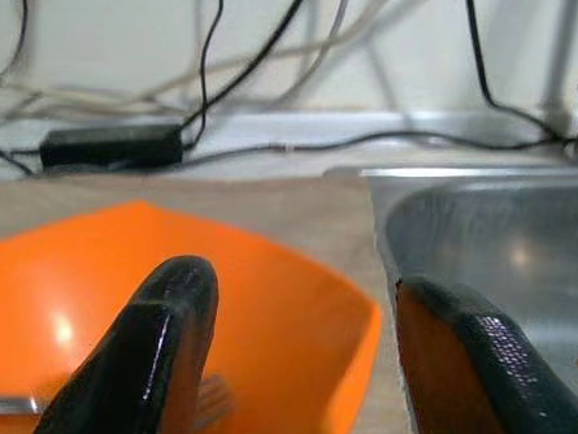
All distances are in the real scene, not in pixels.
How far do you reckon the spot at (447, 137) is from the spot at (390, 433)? Approx. 40.8 centimetres.
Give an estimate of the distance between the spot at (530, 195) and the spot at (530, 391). Approx. 47.7 centimetres.
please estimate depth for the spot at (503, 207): Approx. 49.8 centimetres.
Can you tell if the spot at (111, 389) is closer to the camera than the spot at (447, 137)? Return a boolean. True
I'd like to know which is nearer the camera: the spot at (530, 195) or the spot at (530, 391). The spot at (530, 391).
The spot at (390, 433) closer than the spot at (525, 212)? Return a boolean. True
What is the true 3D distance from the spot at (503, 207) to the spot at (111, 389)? Approx. 48.9 centimetres.
